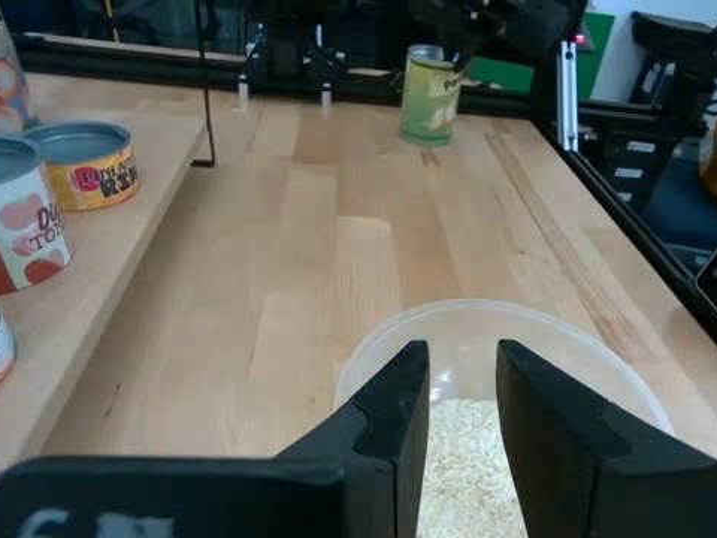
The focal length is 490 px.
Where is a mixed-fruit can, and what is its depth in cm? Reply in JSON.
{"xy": [432, 76], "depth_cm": 52.1}
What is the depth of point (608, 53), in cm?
312.1
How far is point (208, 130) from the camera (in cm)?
45.9
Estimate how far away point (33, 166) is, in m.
0.226
